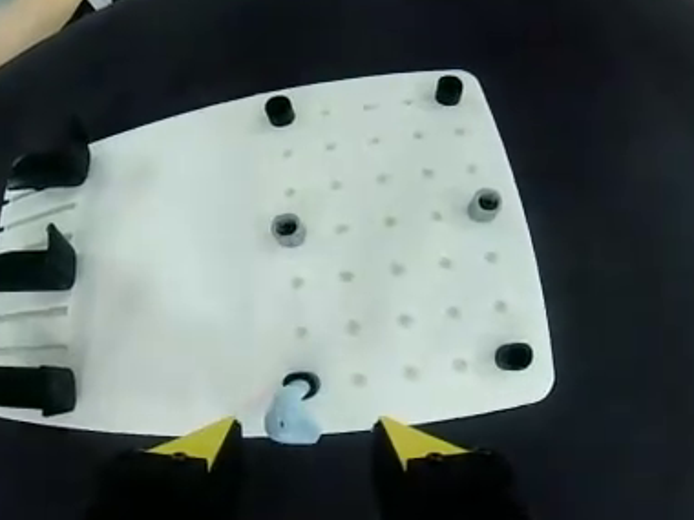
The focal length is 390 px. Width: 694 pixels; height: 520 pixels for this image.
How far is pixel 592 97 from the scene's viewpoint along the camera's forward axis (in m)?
0.178

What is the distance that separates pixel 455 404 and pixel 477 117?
0.130 metres

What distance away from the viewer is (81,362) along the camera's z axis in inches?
5.86

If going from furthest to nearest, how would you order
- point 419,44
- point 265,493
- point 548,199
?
point 419,44 > point 548,199 > point 265,493

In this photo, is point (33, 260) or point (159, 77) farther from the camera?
point (159, 77)

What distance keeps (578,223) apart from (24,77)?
43.4 centimetres

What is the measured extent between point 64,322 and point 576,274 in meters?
0.245

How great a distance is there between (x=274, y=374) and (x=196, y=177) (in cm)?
9.8

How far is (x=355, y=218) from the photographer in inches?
6.28

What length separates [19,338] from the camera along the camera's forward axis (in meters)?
0.154

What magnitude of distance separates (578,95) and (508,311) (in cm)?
13.8

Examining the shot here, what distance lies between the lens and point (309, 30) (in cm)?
20.1

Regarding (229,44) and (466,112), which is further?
(229,44)

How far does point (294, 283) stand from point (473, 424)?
92 mm

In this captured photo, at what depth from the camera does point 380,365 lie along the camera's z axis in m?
0.143

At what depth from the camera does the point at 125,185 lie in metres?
0.173

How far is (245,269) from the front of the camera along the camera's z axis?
15.6cm

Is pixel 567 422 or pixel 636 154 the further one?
pixel 636 154

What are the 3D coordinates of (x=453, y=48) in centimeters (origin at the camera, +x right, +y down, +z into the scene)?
(6.2, -12.1, 19.1)

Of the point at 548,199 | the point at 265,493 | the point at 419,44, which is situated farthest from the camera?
the point at 419,44

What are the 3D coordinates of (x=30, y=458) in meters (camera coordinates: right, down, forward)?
(-0.175, 0.109, 0.139)

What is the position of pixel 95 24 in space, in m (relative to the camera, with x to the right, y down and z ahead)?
(-0.211, -0.211, 0.236)

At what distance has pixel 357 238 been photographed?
0.515 ft
